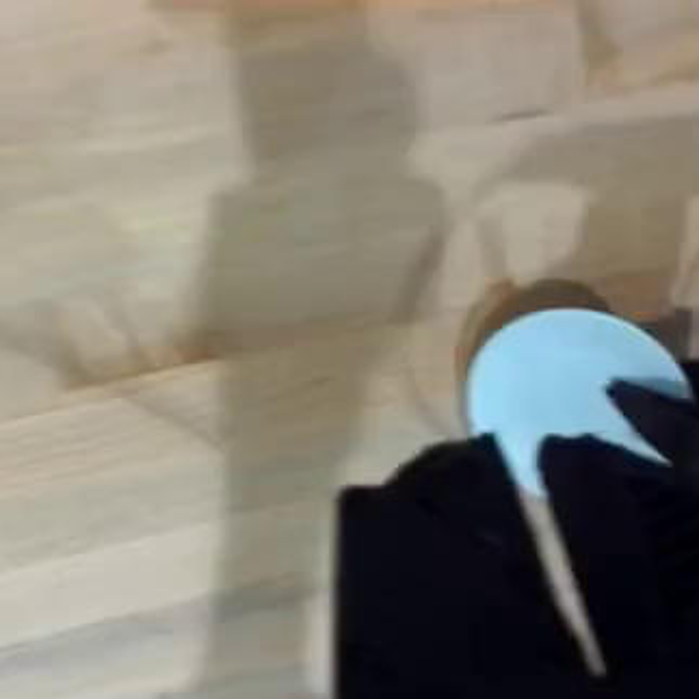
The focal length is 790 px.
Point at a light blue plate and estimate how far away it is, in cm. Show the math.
Pixel: (546, 366)
Edges: (471, 424), (676, 363)
Span in pixels = sqrt((676 - 471)**2 + (424 - 363)**2) = 214 px
Real span ~ 10.9 cm
Depth = focal length * real span / span in pixels = 790 * 10.9 / 214 = 40.2 cm
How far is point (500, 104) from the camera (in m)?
0.388
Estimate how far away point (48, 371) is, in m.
0.391
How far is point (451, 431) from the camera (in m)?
0.450
